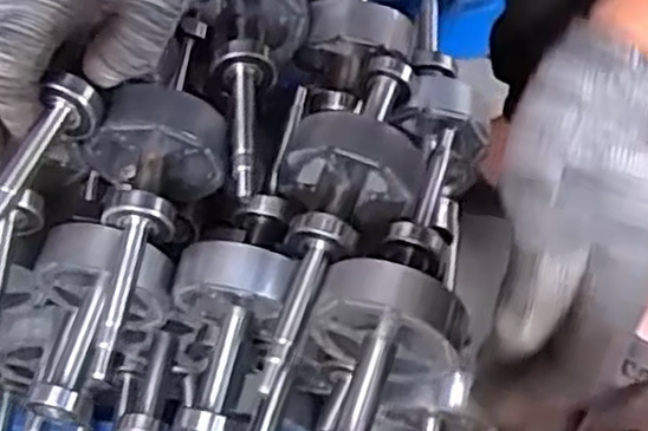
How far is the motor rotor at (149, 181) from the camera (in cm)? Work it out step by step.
Edges: (226, 124), (90, 369)
Real span: about 15.1 cm
Apparent span = sqrt((226 - 90)^2 + (369 - 124)^2) = 280 px
Focal length: about 860 px
Distance = focal length * real span / apparent span = 860 * 15.1 / 280 = 46.4 cm
